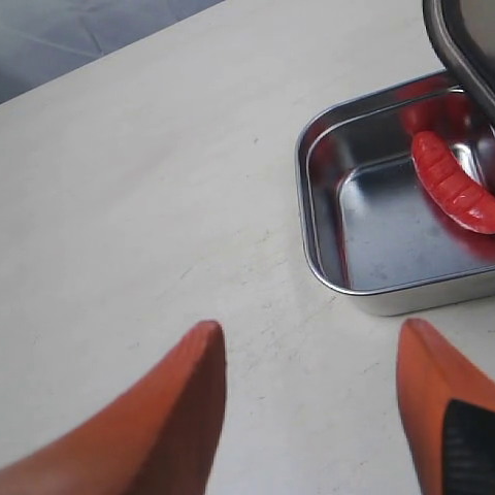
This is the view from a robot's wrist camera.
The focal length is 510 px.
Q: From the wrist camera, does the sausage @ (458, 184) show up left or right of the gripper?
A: Right.
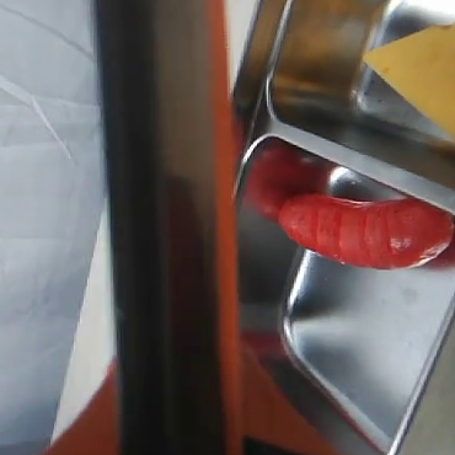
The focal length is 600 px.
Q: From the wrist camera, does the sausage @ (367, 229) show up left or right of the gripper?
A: Right.
